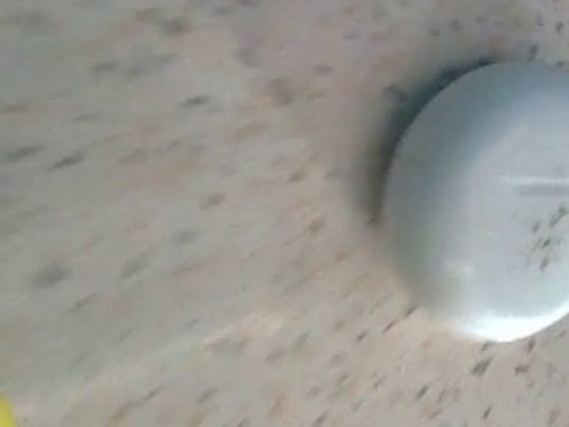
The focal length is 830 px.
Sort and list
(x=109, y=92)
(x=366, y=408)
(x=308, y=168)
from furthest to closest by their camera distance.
(x=366, y=408), (x=308, y=168), (x=109, y=92)

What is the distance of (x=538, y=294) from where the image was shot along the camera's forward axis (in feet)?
0.47

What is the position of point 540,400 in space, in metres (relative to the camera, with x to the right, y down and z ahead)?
(0.057, 0.041, 0.187)

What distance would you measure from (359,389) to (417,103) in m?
0.06

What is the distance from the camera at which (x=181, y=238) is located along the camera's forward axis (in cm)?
13.1

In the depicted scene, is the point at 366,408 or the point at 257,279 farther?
the point at 366,408

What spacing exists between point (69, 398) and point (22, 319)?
0.02 m

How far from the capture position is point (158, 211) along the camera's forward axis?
0.419 ft

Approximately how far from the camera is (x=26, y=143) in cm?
11.5

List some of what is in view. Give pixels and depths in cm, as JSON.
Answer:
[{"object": "case", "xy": [508, 196], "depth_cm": 13.3}]

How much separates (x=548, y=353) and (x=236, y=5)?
0.355 feet

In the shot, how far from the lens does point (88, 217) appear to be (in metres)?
0.12

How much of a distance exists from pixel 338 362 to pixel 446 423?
35 mm

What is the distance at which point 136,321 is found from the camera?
5.22 inches

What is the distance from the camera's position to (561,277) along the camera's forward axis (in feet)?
0.47

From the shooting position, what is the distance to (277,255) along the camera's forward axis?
5.54 inches

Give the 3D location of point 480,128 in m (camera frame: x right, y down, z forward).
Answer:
(0.032, -0.014, 0.132)
